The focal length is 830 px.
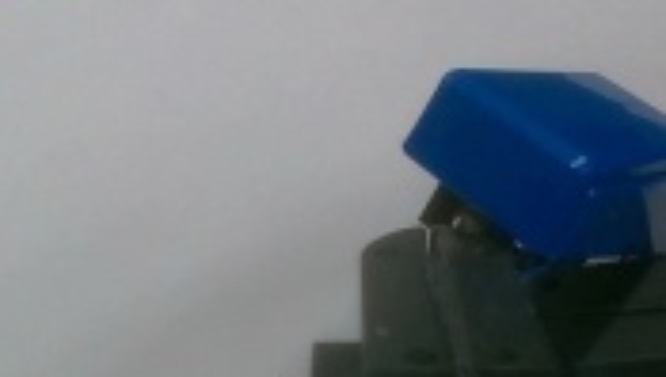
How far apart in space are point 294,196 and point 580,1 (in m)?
0.138

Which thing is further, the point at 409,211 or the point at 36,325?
the point at 409,211

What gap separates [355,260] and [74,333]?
67 millimetres

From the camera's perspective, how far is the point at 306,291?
19.2 cm

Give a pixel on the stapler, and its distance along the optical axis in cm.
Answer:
(576, 165), 9.5 cm

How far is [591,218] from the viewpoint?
3.83 inches

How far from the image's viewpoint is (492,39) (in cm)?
26.8

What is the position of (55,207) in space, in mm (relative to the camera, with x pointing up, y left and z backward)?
(-5, 69, -206)

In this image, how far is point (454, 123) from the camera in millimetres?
105

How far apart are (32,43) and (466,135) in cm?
18.5

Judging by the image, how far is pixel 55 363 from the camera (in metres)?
0.174

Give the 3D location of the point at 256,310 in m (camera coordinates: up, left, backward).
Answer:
(-0.028, 0.017, -0.187)

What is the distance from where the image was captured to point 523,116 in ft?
0.328

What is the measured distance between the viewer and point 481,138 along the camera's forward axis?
10.2 centimetres

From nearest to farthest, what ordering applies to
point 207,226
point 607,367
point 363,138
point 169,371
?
1. point 607,367
2. point 169,371
3. point 207,226
4. point 363,138

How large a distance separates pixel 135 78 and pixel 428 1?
10.2 centimetres

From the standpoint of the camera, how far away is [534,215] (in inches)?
3.90

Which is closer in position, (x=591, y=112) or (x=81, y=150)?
(x=591, y=112)
